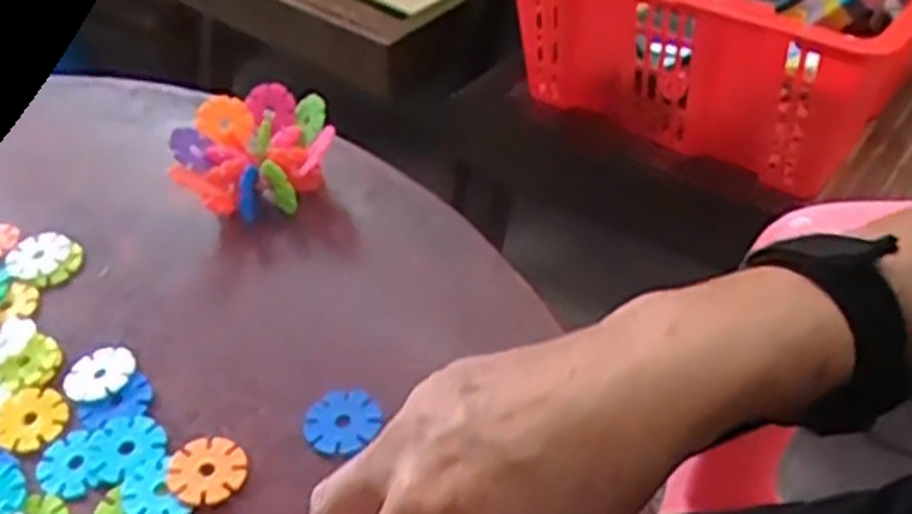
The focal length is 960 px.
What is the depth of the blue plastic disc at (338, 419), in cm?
40.3
